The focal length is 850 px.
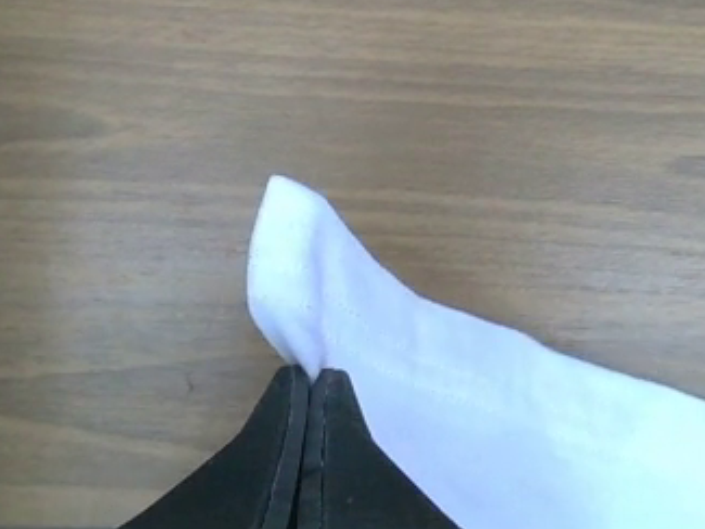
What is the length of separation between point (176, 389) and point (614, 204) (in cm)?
12.5

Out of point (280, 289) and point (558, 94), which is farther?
point (558, 94)

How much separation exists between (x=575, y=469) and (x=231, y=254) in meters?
0.107

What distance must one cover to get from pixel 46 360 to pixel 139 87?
7.6 centimetres

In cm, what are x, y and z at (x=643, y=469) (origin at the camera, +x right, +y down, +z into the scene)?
(7.7, 5.4, 22.4)

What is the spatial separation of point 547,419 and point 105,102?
5.57 inches

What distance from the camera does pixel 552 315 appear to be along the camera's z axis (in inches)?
8.82

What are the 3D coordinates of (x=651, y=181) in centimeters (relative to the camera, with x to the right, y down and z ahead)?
(7.9, -2.2, 22.3)

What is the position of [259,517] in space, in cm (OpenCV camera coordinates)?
(-0.9, 2.5, 8.2)

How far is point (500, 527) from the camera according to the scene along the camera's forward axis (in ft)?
0.723

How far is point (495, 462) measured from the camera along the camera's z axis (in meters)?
0.220

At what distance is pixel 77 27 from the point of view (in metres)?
0.219

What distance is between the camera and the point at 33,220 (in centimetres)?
22.1

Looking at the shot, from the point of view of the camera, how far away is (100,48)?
0.719 ft

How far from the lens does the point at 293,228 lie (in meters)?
0.174

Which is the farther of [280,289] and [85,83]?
[85,83]

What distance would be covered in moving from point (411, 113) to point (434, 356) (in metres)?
0.063

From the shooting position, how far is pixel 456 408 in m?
0.219

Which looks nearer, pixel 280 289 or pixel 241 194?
pixel 280 289

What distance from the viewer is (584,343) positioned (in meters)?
0.225

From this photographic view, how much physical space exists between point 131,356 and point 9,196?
5.2 centimetres
